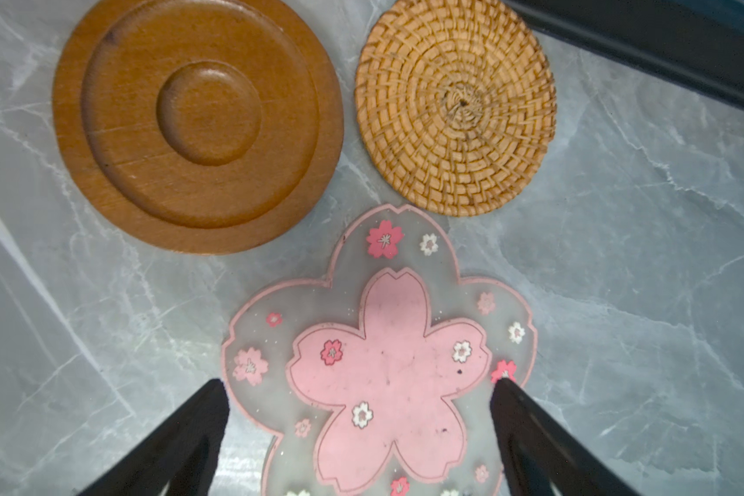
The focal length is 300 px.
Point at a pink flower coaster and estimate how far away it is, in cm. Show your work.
Pixel: (370, 373)
Endpoints: (222, 350), (534, 350)
Span in pixels = 534 - 222 = 312 px
Actual span: about 15.8 cm
Distance = focal length * actual span / span in pixels = 300 * 15.8 / 312 = 15.2 cm
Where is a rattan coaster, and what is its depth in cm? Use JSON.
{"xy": [454, 87], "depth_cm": 14.7}
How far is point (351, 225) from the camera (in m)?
0.141
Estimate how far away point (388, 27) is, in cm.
14.1
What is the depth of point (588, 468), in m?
0.060
